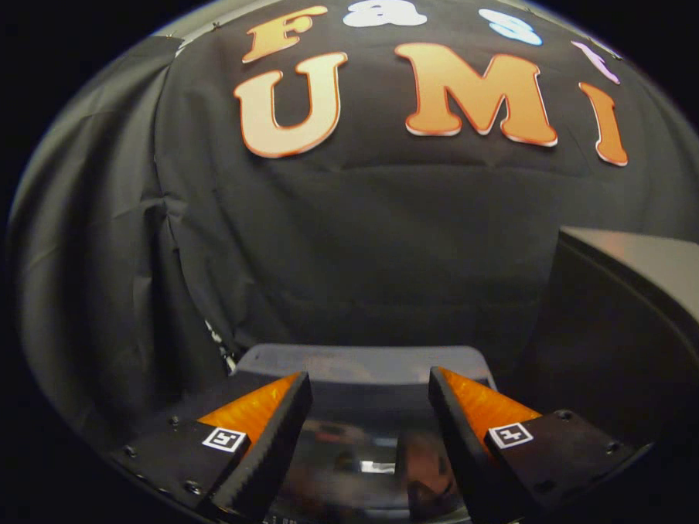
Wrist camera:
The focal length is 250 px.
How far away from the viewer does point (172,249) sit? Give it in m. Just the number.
0.584
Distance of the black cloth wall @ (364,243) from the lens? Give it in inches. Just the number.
23.5
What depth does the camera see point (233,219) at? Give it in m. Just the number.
0.667
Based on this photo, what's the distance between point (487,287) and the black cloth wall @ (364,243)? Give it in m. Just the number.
0.337
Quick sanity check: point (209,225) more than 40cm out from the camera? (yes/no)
Yes
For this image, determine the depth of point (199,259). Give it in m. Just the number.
0.655
